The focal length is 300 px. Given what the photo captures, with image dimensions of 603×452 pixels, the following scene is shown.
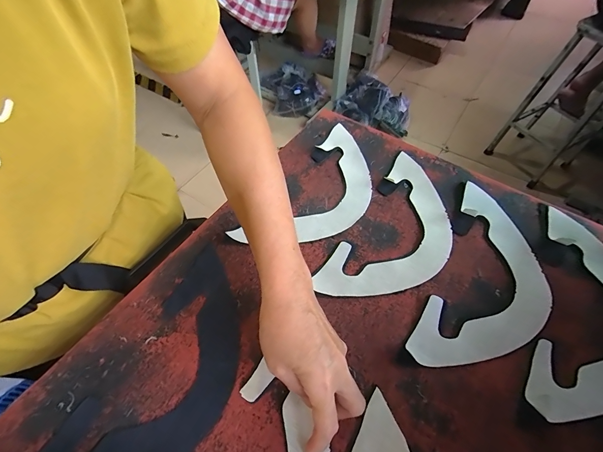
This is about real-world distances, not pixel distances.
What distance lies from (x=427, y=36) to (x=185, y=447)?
8.049ft

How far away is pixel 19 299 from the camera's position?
0.849ft

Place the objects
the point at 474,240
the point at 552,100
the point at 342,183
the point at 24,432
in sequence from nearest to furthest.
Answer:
the point at 24,432 → the point at 474,240 → the point at 342,183 → the point at 552,100

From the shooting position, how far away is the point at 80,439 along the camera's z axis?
0.267 metres

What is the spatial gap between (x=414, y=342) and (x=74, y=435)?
328mm

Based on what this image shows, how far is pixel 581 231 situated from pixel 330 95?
1.710 m

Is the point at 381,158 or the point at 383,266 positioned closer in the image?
the point at 383,266

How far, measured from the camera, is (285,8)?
4.030ft

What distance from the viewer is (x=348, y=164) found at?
1.445 ft

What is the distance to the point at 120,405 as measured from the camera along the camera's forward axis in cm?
28.0

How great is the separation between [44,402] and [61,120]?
0.269 metres

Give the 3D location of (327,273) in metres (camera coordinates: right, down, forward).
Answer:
(0.030, 0.056, 0.345)

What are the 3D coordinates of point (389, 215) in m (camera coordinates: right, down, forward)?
(0.117, -0.015, 0.396)

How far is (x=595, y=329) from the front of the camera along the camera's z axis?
31.1cm

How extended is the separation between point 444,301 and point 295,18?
1652 mm

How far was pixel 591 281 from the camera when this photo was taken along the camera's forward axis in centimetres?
33.9

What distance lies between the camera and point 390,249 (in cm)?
36.8

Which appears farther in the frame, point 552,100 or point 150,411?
point 552,100

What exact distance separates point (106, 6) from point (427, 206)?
1.234 ft

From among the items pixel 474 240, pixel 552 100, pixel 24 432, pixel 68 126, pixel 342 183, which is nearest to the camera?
pixel 68 126

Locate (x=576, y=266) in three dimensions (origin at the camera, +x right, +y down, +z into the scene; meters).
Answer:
(0.325, 0.048, 0.350)

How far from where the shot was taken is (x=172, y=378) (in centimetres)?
29.2

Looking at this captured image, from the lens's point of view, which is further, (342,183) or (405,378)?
(342,183)
